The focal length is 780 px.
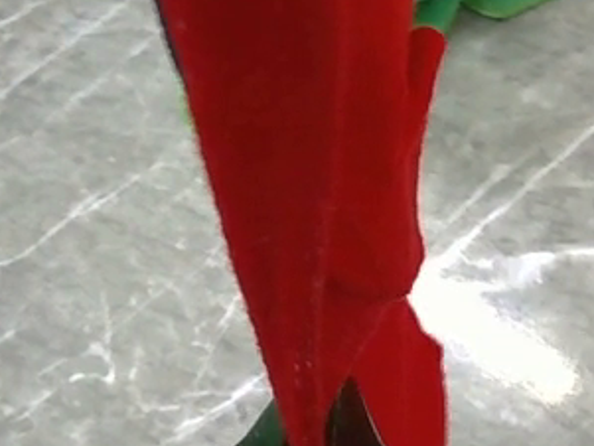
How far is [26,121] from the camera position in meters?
0.445

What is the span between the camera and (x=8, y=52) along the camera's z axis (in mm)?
472

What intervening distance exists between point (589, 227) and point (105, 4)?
0.979 ft

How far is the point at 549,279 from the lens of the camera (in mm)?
300

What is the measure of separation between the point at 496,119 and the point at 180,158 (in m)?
0.155

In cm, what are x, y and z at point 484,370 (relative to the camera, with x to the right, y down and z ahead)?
(7.3, 5.7, 29.5)

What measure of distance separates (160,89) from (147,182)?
53mm

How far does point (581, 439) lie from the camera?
272mm

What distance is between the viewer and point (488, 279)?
12.19 inches

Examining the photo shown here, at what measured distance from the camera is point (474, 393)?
0.962 feet

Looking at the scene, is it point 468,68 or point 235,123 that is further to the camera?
point 468,68

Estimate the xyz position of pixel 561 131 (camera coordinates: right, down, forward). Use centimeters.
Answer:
(11.1, -3.8, 32.3)

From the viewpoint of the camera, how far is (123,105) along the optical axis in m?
0.422

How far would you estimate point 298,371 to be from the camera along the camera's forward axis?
0.256 ft

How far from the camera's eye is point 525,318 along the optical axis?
11.71 inches

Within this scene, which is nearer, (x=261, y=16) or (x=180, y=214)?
(x=261, y=16)

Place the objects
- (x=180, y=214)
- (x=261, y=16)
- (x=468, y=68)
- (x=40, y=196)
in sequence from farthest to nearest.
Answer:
1. (x=40, y=196)
2. (x=180, y=214)
3. (x=468, y=68)
4. (x=261, y=16)

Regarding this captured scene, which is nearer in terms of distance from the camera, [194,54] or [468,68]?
[194,54]

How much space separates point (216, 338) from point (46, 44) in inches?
8.65

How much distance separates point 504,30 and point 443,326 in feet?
0.459

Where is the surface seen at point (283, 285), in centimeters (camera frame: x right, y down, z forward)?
(-0.1, 0.6, 7.0)

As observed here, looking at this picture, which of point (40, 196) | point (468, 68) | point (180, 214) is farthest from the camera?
point (40, 196)

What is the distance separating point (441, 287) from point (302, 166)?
261mm
